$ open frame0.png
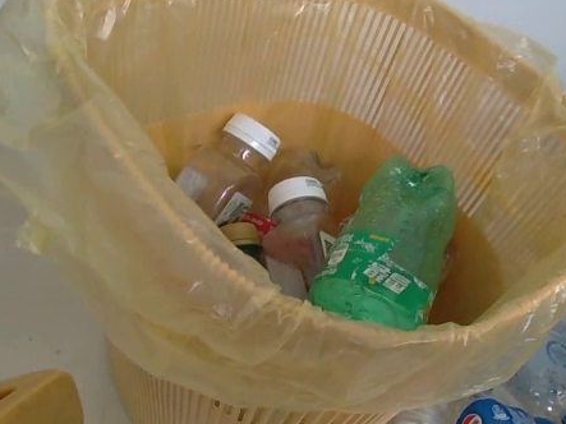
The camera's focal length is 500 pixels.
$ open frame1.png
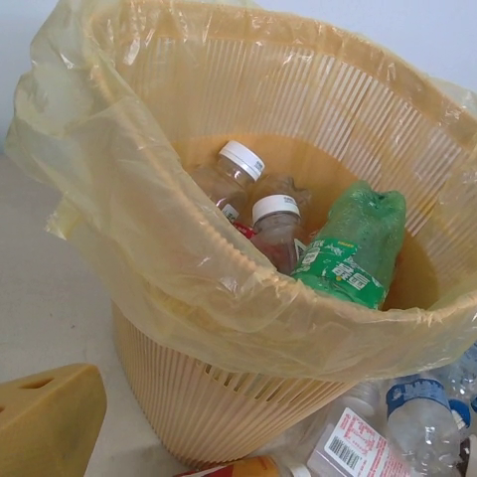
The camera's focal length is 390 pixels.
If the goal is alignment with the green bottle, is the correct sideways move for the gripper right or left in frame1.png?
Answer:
right
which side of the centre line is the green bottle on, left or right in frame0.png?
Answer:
right
